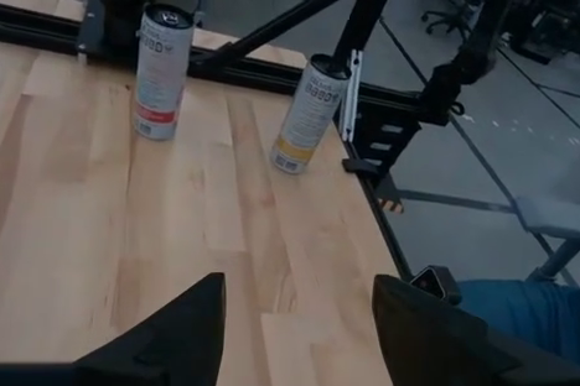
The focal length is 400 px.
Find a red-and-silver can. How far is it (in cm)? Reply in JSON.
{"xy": [166, 22], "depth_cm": 43.0}
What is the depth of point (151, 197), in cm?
47.1
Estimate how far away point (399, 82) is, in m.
3.00
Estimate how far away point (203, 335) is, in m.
0.08
